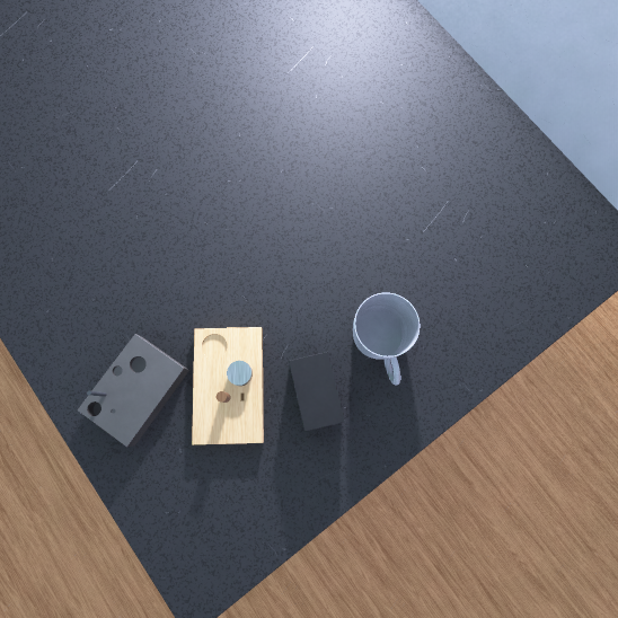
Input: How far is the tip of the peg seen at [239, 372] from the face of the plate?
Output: roughly 21 millimeters
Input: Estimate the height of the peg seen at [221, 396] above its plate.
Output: roughly 43 millimeters
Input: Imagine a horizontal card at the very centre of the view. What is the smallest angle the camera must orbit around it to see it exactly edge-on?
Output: roughly 78 deg
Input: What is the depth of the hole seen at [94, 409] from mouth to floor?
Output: roughly 23 millimeters
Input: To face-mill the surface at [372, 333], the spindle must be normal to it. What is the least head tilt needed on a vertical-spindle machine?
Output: roughly 0 deg
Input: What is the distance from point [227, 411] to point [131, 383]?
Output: roughly 154 millimeters
